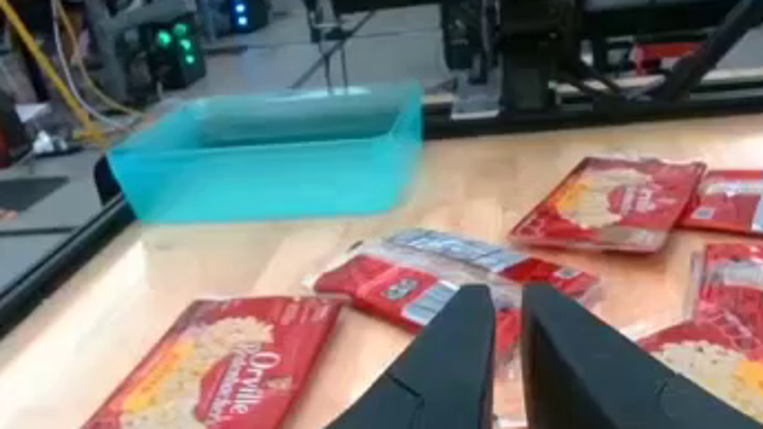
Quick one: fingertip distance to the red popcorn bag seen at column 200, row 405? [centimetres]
30.8 cm.
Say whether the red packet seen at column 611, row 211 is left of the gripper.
No.
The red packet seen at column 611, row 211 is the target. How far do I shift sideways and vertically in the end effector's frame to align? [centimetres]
Right 10.7 cm, down 13.0 cm.
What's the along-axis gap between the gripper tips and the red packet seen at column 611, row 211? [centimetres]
39.0 cm.
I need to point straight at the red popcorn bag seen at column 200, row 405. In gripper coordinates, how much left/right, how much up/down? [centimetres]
Left 13.9 cm, down 17.1 cm.
